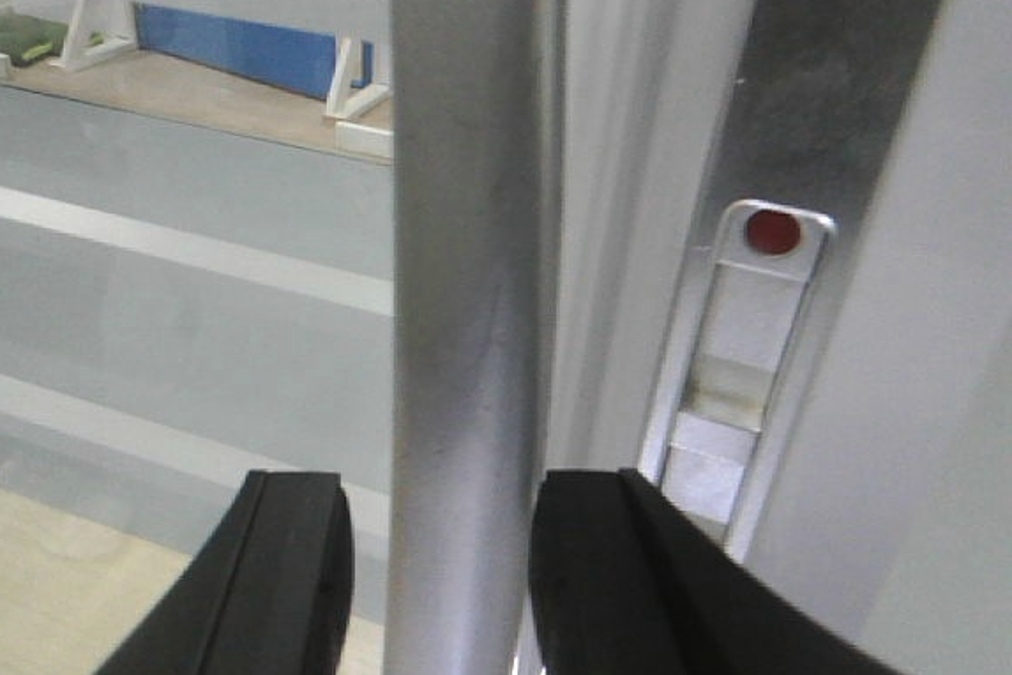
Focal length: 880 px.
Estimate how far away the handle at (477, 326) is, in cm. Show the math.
Actual size ≈ 2.4 cm
Edges: (396, 325), (550, 327)
Size in the image = √((550 − 396)² + (327 − 325)²) = 154 px
Distance from the camera = focal length × actual size ÷ size in the image = 880 × 2.4 ÷ 154 = 13.7 cm
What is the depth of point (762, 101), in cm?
20.0
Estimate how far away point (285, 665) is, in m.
0.073
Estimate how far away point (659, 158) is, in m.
0.224
